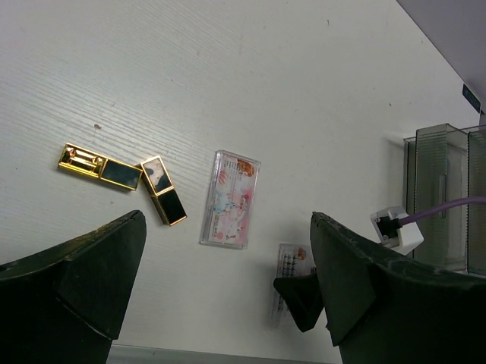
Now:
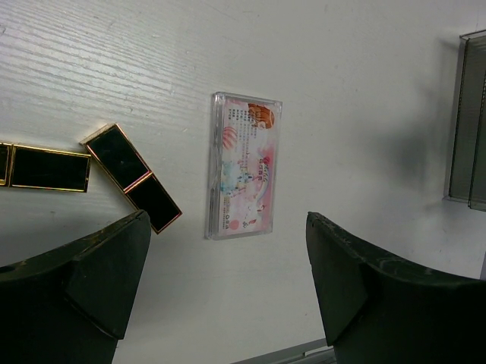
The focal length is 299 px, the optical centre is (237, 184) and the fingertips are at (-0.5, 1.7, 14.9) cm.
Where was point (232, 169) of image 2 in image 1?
[223, 198]
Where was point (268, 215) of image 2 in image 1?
[244, 235]
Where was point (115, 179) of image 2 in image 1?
[152, 186]
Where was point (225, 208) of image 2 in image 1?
[215, 222]
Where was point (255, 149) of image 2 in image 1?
[239, 188]
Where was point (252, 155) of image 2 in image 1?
[237, 191]
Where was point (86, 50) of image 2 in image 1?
[149, 118]
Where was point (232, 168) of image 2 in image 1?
[223, 197]
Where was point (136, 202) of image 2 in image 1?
[161, 202]
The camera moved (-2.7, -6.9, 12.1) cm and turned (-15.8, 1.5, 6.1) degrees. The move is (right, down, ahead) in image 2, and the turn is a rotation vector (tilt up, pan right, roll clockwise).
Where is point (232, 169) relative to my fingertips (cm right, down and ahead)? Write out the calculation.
In image 1: (223, 198)
Lens distortion: small
Without the rotation = (223, 198) rotated by (15.8, -1.5, -6.1) degrees = (212, 116)
Parallax in y = 116 - 169 = -53 px
Pixels from centre = 116 - 184 = -68 px
Depth = (focal length × move down - pixels from centre × move ahead) / parallax = (299 × (-6.9) - (-68) × 12.1) / (-53) = (-2063.1 - (-822.8)) / (-53) = -1240.3 / (-53) = 23.4 cm
Right of the camera = (x - centre x) × depth / focal length = (232 - 237) × 23.4 / 299 = -0.4 cm
Down from the camera = (y - centre y) × depth / focal length = (169 - 184) × 23.4 / 299 = -1.2 cm
Offset = (right, down, depth) - fingertips = (-0.4, -1.2, 23.4) - (-0.5, 1.7, 14.9) = (0.1, -2.9, 8.5) cm
Between the fingers? no
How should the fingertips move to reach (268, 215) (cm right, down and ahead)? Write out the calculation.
In image 1: (244, 235)
Lens distortion: small
Without the rotation = (244, 235) rotated by (15.8, -1.5, -6.1) degrees = (237, 151)
Parallax in y = 151 - 215 = -64 px
Pixels from centre = 151 - 184 = -33 px
Depth = (focal length × move down - pixels from centre × move ahead) / parallax = (299 × (-6.9) - (-33) × 12.1) / (-64) = (-2063.1 - (-399.3)) / (-64) = -1663.8 / (-64) = 26.0 cm
Right of the camera = (x - centre x) × depth / focal length = (268 - 237) × 26.0 / 299 = 2.7 cm
Down from the camera = (y - centre y) × depth / focal length = (215 - 184) × 26.0 / 299 = 2.7 cm
Offset = (right, down, depth) - fingertips = (2.7, 2.7, 26.0) - (-0.5, 1.7, 14.9) = (3.2, 1.0, 11.1) cm
Between the fingers? no
